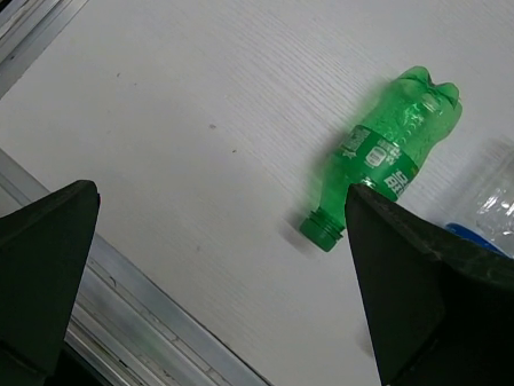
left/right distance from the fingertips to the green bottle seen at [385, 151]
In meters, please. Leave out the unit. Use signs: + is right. 0.11
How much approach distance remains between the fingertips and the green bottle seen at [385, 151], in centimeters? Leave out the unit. 12
